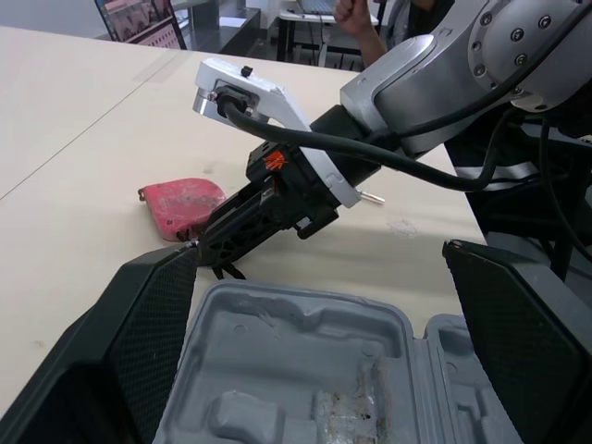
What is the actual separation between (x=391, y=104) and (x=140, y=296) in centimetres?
17.2

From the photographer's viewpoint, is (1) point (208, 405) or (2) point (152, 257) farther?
(1) point (208, 405)

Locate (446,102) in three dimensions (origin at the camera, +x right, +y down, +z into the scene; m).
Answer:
(0.080, -0.063, 0.189)

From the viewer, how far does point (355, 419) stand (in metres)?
0.179

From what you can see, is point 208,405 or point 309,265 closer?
point 208,405

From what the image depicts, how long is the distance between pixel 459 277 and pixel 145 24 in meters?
1.082

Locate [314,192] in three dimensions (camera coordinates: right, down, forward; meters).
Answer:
(0.012, -0.017, 0.207)

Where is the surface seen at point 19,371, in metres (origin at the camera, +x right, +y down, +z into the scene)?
(-0.149, 0.081, 0.197)

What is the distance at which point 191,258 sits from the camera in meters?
0.096

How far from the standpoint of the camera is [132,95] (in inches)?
18.47

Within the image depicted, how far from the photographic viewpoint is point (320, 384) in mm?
199

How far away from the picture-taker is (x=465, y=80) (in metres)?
0.182

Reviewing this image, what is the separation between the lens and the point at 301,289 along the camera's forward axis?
21.3cm

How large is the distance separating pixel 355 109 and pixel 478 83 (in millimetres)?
63

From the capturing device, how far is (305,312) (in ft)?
0.689

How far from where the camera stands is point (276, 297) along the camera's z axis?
0.697 feet

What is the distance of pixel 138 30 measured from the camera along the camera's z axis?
910 mm

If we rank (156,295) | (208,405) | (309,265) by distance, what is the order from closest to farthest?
(156,295) < (208,405) < (309,265)

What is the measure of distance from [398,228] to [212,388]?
0.202m

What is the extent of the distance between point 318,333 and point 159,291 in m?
0.158

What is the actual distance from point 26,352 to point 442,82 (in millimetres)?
271

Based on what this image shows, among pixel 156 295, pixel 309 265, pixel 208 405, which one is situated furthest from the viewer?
pixel 309 265

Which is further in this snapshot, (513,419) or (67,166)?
(67,166)
